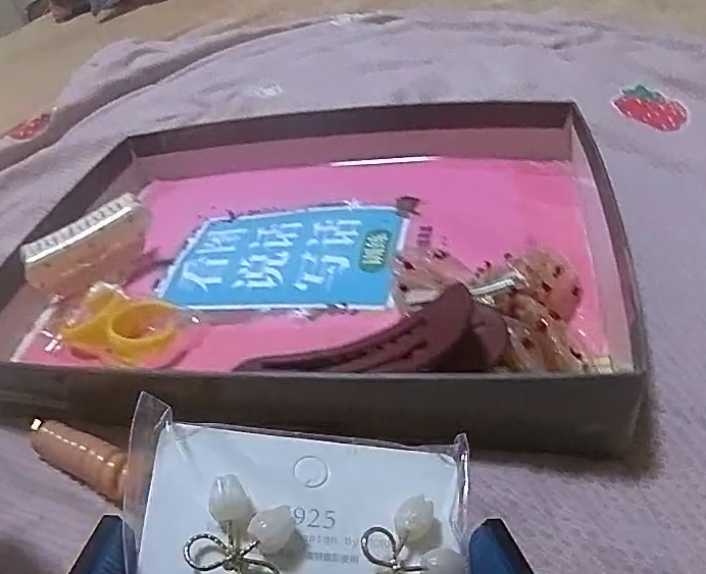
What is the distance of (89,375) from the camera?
0.735ft

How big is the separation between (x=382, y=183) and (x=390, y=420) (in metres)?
0.20

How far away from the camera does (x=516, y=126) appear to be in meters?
0.37

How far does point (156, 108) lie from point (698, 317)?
1.549 ft

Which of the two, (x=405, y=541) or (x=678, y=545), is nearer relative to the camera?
(x=405, y=541)

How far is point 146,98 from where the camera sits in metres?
0.57

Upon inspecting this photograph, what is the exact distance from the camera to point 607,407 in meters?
0.19

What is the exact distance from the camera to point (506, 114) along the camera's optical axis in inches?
14.44

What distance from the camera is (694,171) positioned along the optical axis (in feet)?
1.10

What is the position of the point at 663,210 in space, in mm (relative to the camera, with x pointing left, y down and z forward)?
(-168, -46, 309)

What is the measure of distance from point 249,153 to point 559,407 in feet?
0.94

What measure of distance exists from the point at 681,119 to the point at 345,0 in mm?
592

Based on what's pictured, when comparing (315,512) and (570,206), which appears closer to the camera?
(315,512)

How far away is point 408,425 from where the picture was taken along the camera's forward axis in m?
0.21

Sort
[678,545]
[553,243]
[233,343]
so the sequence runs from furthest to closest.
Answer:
1. [553,243]
2. [233,343]
3. [678,545]

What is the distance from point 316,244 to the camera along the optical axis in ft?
1.07

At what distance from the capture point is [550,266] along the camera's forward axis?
0.858 ft

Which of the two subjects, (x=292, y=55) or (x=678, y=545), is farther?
(x=292, y=55)

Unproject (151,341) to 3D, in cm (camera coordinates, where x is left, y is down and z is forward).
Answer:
(8.8, 2.3, 26.5)

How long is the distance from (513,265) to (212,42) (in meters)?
0.53

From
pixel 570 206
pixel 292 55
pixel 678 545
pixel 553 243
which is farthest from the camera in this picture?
pixel 292 55

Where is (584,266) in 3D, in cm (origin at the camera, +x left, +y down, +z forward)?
(-11.0, -1.2, 28.4)
